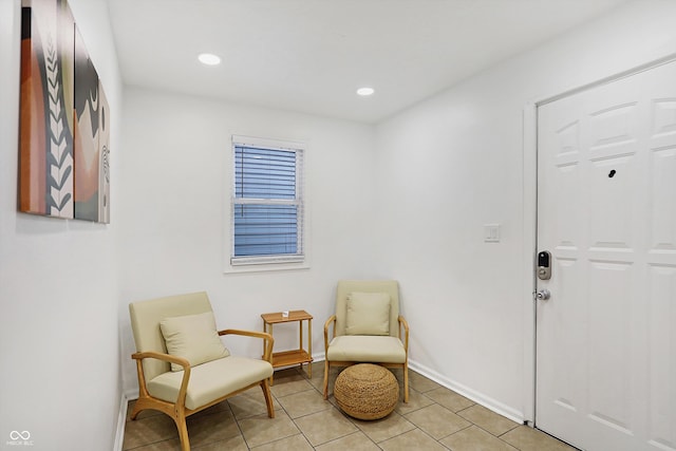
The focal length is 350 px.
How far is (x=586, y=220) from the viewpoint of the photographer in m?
2.12

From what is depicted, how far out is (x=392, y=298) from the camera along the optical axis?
3.51 metres

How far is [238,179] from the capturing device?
3451 millimetres

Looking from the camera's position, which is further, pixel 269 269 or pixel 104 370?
pixel 269 269

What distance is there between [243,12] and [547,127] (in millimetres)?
2013

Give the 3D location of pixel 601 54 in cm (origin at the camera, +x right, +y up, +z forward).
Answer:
(151, 98, 203)

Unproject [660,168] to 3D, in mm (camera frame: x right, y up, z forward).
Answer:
(1647, 291, 1812)

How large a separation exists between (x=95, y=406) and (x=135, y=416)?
4.57ft

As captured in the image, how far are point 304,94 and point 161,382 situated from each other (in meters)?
2.53

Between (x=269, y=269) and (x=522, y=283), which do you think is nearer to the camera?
(x=522, y=283)

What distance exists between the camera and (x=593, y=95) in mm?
2092

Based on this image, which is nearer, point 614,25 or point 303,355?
point 614,25

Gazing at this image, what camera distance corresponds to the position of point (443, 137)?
3.13m

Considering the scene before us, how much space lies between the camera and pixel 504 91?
2.59 metres

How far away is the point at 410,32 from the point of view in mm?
2207

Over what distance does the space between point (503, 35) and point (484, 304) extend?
1882 mm

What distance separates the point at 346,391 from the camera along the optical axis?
8.41 feet

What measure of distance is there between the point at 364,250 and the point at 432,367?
1.41 m

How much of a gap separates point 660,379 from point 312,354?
109 inches

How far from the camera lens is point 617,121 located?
1985 millimetres

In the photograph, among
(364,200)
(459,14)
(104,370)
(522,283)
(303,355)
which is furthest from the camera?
(364,200)

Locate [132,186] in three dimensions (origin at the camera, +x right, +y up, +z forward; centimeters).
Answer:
(-171, 32, 295)

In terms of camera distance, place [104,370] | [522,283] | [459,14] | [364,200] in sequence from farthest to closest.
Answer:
1. [364,200]
2. [522,283]
3. [459,14]
4. [104,370]
